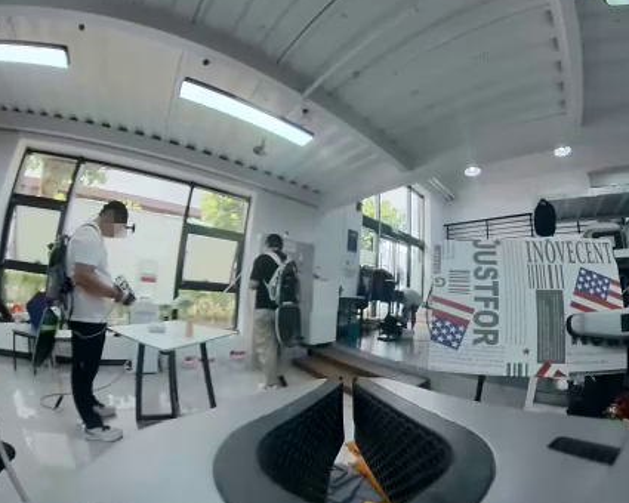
**Question:** Pixel x=199, y=164 is how far from the camera (m)?
**Answer:** 3.02 m

**Question:** What is the depth value of pixel x=358, y=346 (m)?
**Answer:** 3.28 m

**Question:** Estimate the camera's range to pixel x=188, y=256. Measure in m.
**Answer:** 3.30 m

**Question:** Estimate how far pixel x=358, y=346 lies from pixel x=199, y=164 in the physical scene. Measure in m.
**Answer:** 3.62 m

